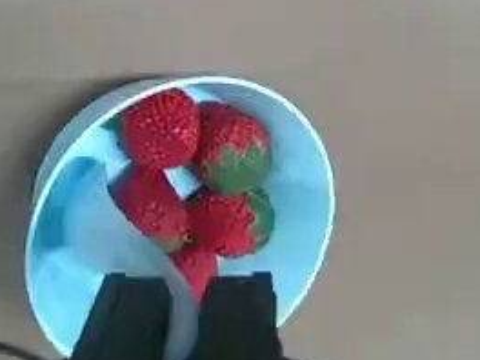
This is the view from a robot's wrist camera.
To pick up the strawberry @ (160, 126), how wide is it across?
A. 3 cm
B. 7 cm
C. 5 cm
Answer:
A
